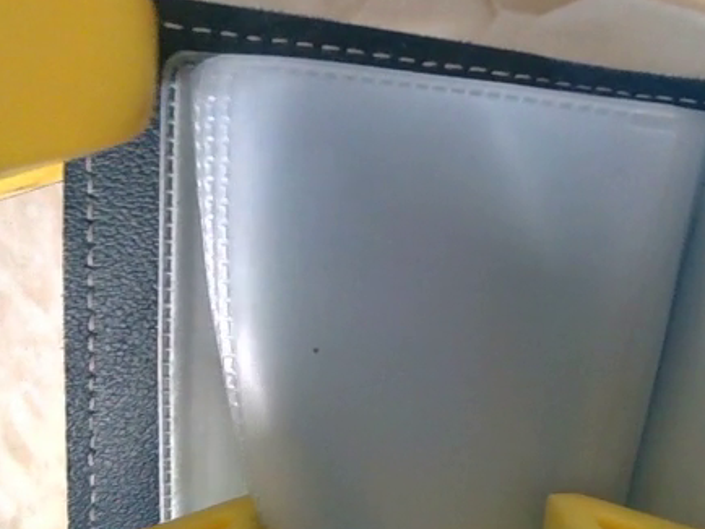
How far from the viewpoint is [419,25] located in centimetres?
11.1

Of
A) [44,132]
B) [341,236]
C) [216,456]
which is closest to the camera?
[44,132]

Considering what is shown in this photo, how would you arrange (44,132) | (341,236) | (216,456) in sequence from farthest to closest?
(216,456) → (341,236) → (44,132)

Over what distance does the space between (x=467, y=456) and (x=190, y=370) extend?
42mm

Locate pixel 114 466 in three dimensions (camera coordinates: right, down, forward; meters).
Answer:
(-0.036, 0.031, 0.100)

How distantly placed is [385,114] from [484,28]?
38mm

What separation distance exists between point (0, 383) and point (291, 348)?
218 mm

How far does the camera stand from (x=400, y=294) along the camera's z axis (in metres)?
0.08

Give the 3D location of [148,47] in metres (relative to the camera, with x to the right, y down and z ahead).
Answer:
(-0.019, -0.021, 0.063)

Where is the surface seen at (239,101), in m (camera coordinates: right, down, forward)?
(-0.013, -0.019, 0.075)

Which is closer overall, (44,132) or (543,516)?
(44,132)

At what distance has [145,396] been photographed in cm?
9.7

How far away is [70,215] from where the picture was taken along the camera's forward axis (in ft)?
0.30

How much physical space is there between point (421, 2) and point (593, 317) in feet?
0.20

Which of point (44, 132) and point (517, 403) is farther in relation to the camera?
point (517, 403)

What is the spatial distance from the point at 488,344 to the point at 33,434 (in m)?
0.21

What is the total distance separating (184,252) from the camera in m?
0.09

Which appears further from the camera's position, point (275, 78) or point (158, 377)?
point (158, 377)

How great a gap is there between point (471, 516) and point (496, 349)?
25mm

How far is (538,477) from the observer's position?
8.7 cm

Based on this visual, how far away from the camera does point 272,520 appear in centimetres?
8.4

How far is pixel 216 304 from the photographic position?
0.08 meters

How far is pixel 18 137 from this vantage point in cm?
5.6
